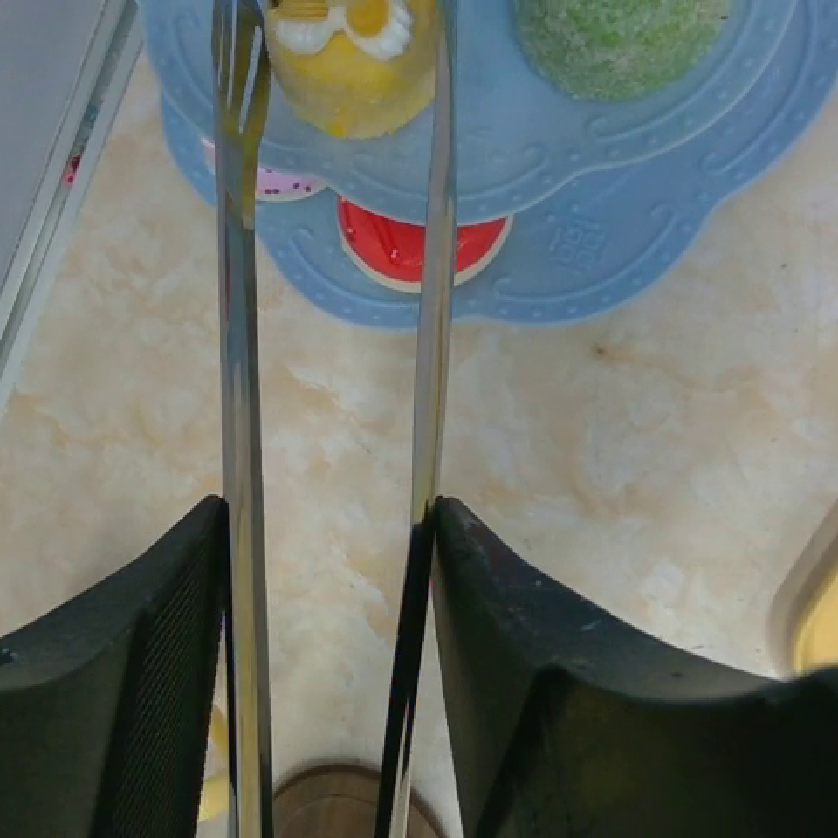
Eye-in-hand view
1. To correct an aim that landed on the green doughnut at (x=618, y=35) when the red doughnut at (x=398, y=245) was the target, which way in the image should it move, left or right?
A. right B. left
B.
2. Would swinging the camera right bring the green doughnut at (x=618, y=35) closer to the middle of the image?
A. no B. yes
B.
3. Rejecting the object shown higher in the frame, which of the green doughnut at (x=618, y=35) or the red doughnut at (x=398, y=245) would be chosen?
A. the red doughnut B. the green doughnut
A.
